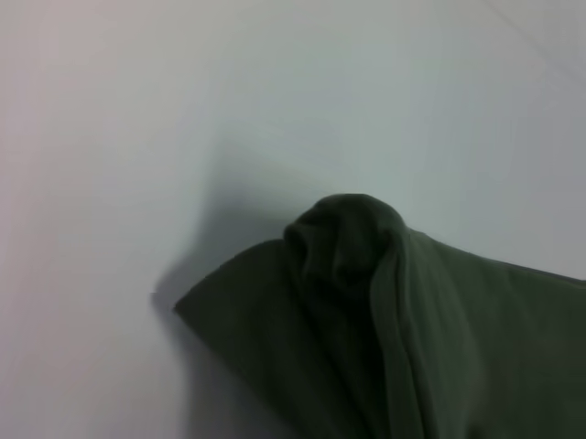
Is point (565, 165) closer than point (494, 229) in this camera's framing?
No

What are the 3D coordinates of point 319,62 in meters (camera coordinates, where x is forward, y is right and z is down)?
(0.298, 0.017, -0.086)

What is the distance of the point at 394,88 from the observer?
33.4cm

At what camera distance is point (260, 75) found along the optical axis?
271 millimetres

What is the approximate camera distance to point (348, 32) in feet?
1.044

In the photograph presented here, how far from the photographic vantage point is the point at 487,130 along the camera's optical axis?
39.0cm

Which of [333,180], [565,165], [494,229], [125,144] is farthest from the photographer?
[565,165]

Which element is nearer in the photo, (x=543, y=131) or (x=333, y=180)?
(x=333, y=180)

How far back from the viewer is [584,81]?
1.730ft

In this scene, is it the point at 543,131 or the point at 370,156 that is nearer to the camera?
the point at 370,156

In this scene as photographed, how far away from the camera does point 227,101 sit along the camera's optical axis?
0.837 ft

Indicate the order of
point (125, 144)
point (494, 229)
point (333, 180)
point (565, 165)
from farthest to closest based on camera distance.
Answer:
point (565, 165), point (494, 229), point (333, 180), point (125, 144)

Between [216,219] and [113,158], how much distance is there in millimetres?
49

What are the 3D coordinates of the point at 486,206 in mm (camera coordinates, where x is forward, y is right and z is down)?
(364, 129, -11)

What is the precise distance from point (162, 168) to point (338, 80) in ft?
0.397

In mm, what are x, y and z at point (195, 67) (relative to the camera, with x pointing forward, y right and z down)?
(249, -41, -69)

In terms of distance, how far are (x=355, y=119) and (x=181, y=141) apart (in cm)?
10.9

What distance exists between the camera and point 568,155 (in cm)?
46.3

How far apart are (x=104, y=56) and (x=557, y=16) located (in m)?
0.460

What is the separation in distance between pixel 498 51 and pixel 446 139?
0.409ft

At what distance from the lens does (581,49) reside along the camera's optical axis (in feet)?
1.782

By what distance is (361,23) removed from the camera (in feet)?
1.077

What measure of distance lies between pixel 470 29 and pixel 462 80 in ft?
0.167
